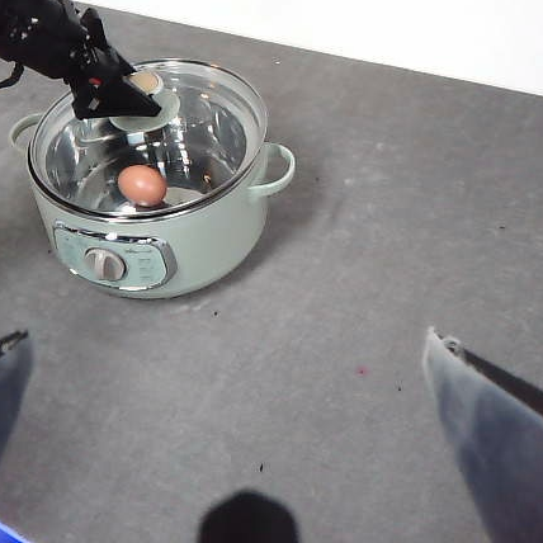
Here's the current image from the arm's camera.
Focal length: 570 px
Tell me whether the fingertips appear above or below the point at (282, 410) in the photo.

The fingertips appear above the point at (282, 410) in the photo.

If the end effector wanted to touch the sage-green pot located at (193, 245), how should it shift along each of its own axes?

The TCP reaches the sage-green pot located at (193, 245) after a tool-frame translation of 0.044 m left, 0.129 m down and 0.382 m forward.

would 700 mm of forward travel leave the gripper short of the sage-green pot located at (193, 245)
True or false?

False

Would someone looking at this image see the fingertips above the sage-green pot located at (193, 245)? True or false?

False.

